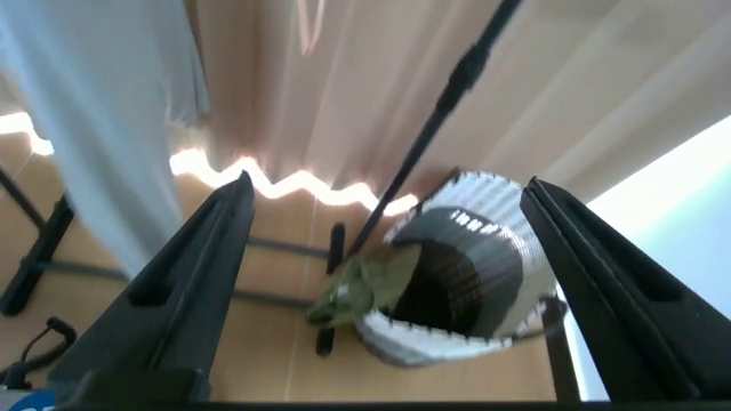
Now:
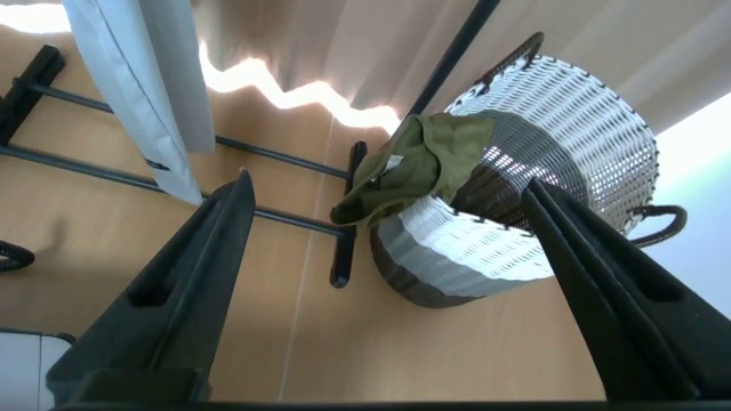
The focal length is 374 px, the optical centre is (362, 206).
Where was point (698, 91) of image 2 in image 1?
[617, 172]
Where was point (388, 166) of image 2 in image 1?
[339, 293]
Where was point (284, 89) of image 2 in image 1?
[273, 182]
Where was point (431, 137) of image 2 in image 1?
[367, 275]
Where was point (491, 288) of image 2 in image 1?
[439, 361]
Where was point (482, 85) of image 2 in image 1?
[417, 209]
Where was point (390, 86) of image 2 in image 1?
[362, 171]
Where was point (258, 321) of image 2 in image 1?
[256, 391]
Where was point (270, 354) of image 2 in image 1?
out of view
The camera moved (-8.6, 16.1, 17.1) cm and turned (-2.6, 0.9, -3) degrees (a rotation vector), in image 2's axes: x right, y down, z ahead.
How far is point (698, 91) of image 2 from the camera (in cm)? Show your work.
Same point in image 1: (617, 172)
Lens distortion: small
Corrected for the turn = (617, 172) rotated by (2.6, -0.9, 3) degrees = (611, 168)
Disparity in x = 611 − 698 = -87 px
Pixels from centre = 611 − 362 = 249 px
Depth = (focal length × move right − pixels from centre × move ahead) / disparity = (374 × (-8.6) − 249 × 17.1) / (-87) = (-3216.4 − 4257.9) / (-87) = -7474.3 / (-87) = 85.9 cm
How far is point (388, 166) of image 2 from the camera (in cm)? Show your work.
Same point in image 1: (339, 293)
Lens distortion: small
Corrected for the turn = (339, 293) rotated by (2.6, -0.9, 3) degrees = (329, 274)
Disparity in y = 274 − 166 = 108 px
Pixels from centre = 274 − 206 = 68 px
Depth = (focal length × move down − pixels from centre × move ahead) / disparity = (374 × 16.1 − 68 × 17.1) / 108 = (6021.4 − 1162.8) / 108 = 4858.6 / 108 = 45.0 cm
